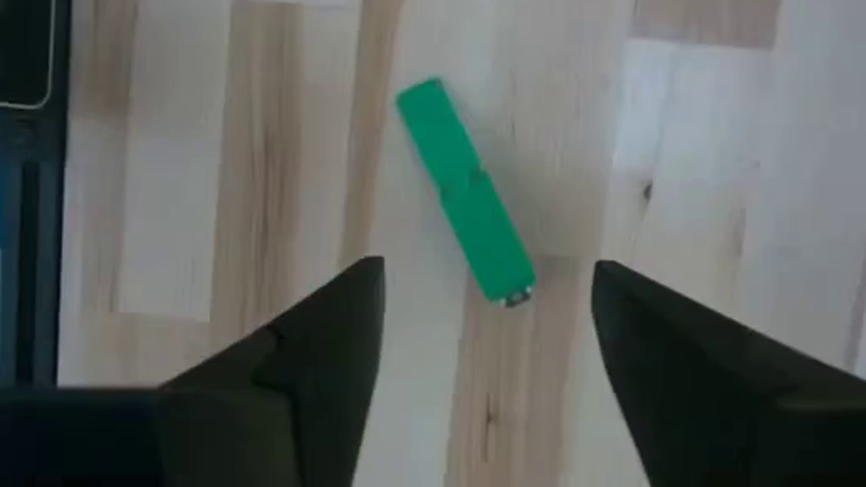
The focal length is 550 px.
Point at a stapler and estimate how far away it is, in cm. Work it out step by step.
Pixel: (465, 212)
Endpoints: (413, 86), (518, 300)
Size in pixels = √((518 - 413)² + (300 - 86)²) = 238 px
True size ≈ 7.7 cm
Depth = focal length · true size / size in pixels = 550 · 7.7 / 238 = 17.8 cm
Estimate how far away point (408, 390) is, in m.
0.192
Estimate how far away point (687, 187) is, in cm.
18.2
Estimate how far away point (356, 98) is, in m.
0.183
